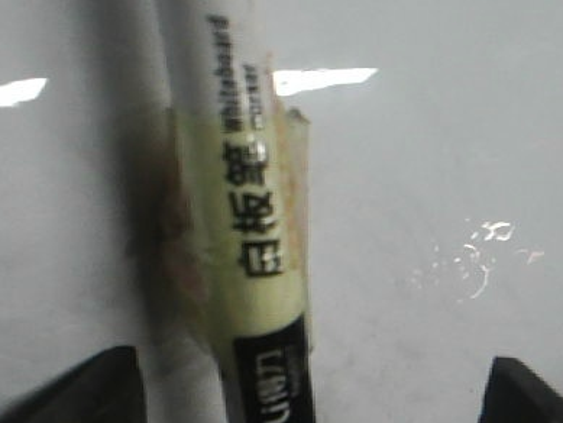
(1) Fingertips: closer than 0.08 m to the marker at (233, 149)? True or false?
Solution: True.
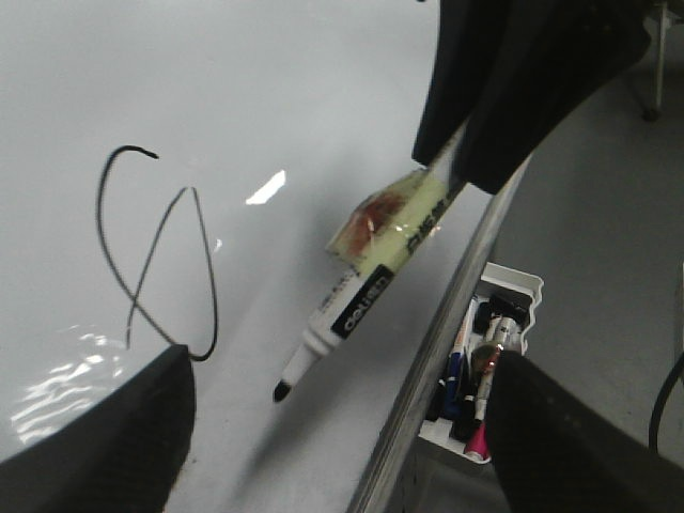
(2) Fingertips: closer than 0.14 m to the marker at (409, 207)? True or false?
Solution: True.
